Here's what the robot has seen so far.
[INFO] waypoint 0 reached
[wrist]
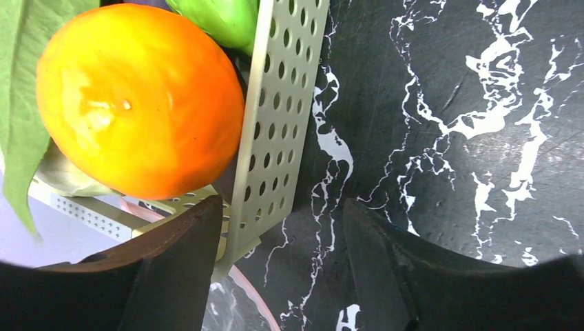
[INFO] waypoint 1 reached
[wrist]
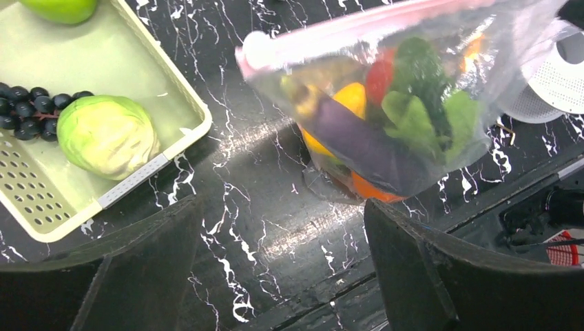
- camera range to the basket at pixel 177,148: 30.8 cm
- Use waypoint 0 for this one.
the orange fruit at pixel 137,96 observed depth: 10.4 cm
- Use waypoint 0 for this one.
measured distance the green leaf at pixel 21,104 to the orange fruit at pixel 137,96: 8.2 cm
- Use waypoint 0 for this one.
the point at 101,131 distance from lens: 10.5 cm
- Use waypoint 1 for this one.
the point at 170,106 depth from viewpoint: 38.8 cm
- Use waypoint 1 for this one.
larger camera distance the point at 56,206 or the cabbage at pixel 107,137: The point at 56,206
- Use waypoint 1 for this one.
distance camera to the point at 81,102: 29.0 cm
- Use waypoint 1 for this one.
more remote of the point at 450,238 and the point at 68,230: The point at 68,230
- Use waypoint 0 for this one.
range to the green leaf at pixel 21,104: 13.9 cm
